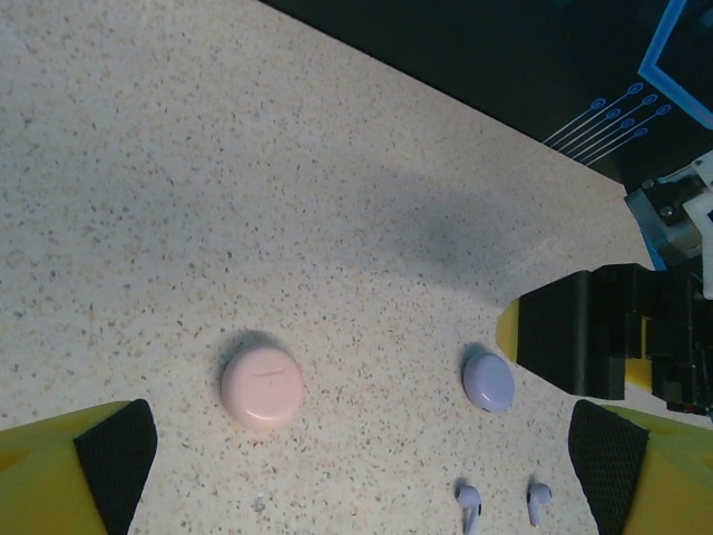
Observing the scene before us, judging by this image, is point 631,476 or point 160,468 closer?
point 631,476

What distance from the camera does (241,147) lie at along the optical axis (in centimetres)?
33.0

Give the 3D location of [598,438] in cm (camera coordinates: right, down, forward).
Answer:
(4.8, 3.4, 8.5)

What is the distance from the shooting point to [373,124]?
42.9 cm

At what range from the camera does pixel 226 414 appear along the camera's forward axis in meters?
0.252

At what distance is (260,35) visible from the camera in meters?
0.390

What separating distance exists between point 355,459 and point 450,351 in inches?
5.07

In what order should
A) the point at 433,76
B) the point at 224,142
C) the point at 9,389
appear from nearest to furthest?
the point at 9,389
the point at 224,142
the point at 433,76

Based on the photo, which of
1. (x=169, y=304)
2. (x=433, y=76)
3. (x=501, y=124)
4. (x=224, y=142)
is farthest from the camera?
(x=501, y=124)

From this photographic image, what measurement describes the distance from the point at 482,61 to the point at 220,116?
1.051 feet

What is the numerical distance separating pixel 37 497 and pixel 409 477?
0.277m

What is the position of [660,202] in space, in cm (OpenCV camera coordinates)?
(16.6, -3.5, 23.5)

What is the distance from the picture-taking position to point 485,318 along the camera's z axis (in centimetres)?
41.0

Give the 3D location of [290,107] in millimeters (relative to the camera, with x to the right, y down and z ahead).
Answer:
(-57, -138, 376)

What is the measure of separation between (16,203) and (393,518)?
294 millimetres

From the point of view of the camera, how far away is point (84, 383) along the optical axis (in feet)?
0.721

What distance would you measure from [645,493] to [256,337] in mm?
238

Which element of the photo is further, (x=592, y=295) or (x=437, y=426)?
(x=437, y=426)

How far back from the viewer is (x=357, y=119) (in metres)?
0.418

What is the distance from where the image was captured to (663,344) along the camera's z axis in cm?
20.0

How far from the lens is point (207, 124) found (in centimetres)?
32.2

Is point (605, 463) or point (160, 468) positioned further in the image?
point (160, 468)

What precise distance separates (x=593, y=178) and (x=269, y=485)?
0.659 meters
